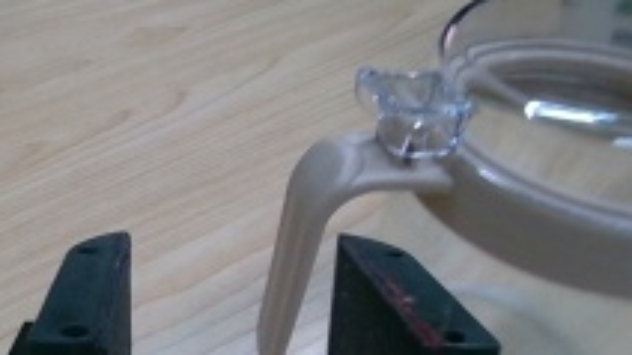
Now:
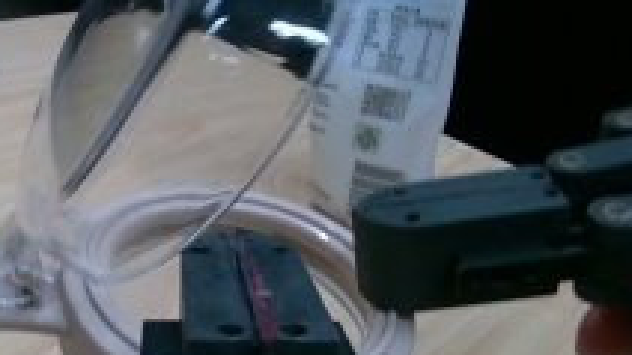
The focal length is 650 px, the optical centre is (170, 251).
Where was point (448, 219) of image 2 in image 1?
out of view
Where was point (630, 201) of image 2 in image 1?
out of view
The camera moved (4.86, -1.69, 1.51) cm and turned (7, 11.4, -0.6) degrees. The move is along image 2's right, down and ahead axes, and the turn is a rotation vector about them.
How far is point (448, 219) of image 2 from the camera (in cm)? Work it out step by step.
In image 1: out of view, so can't triangulate
Depth: about 12.6 cm
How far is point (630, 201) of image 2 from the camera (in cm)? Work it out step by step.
In image 1: out of view, so can't triangulate
Depth: about 12.1 cm
